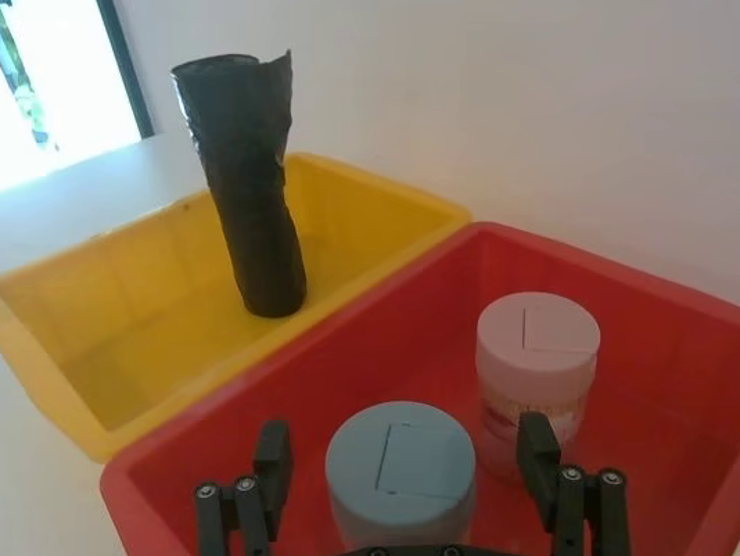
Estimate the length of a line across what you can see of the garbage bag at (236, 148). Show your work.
Actual span ≈ 15.8 cm
Opposite edges: (231, 54), (247, 307)
Apparent span = √((247 - 231)² + (307 - 54)²) = 254 px
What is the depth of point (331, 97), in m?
0.475
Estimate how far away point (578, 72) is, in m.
0.312
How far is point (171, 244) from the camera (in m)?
0.375
